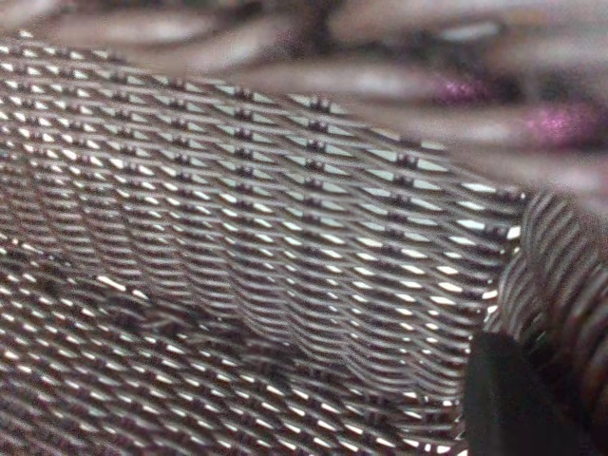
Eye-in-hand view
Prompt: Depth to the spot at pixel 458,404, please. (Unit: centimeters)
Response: 20.2 centimeters

